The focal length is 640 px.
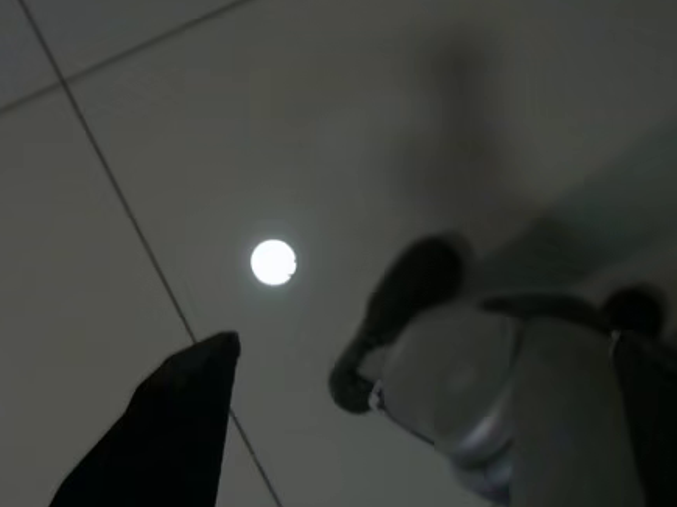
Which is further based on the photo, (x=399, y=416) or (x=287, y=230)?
(x=287, y=230)

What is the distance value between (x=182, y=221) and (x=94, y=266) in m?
0.09

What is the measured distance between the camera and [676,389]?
8.7 centimetres

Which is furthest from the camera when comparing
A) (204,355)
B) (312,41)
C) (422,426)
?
(312,41)

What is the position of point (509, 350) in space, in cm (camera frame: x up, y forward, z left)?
(-4.1, 26.4, -7.3)

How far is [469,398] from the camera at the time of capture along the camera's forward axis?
0.27 m

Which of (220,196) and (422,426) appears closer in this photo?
(422,426)

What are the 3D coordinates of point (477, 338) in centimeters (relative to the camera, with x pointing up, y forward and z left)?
(-3.9, 28.5, -6.4)

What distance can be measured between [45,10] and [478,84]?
15.10 inches

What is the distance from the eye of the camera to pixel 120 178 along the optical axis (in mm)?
590

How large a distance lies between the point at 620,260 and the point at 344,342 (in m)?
0.27

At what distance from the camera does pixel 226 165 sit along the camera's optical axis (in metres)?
0.58

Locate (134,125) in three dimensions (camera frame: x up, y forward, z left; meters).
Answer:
(0.113, 0.586, 0.180)

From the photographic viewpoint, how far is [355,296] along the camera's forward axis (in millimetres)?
589

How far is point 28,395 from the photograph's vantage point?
607 mm

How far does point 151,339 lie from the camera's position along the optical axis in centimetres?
59.9

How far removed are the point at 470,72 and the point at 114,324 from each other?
398mm

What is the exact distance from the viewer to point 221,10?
579mm

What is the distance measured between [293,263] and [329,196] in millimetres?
70

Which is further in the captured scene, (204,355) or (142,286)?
(142,286)

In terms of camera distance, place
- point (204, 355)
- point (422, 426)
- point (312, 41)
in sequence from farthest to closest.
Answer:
1. point (312, 41)
2. point (422, 426)
3. point (204, 355)

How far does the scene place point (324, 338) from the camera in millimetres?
593

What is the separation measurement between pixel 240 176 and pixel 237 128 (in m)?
0.04
